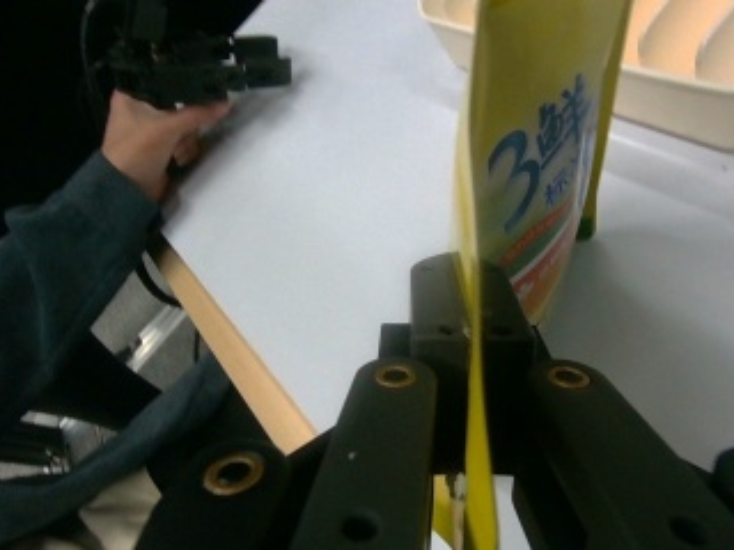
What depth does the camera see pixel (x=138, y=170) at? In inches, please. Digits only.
16.7
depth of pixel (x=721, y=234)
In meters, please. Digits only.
0.210
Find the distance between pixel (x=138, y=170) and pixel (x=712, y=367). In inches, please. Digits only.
16.5
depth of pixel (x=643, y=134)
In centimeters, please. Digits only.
25.1
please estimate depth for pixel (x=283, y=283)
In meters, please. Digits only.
0.344
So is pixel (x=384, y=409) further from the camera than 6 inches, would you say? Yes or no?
no
